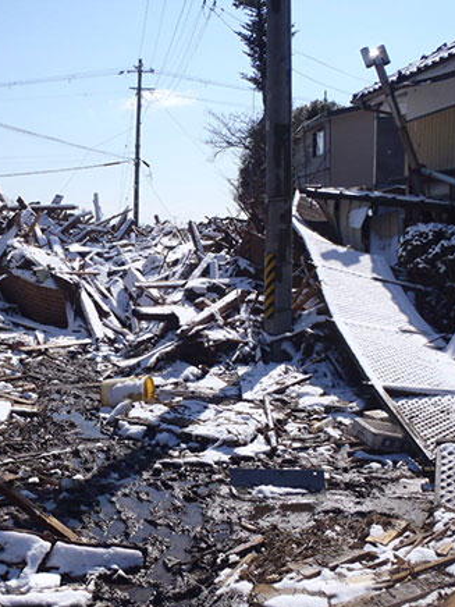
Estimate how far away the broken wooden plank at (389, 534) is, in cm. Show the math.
Edges: (366, 541), (407, 523)
Real size ≈ 34.9 cm
Size in the image = √((407 − 366)² + (541 − 523)²) = 45 px
Focal length ≈ 640 px
Distance = focal length × real size ÷ size in the image = 640 × 34.9 ÷ 45 = 496.4 cm
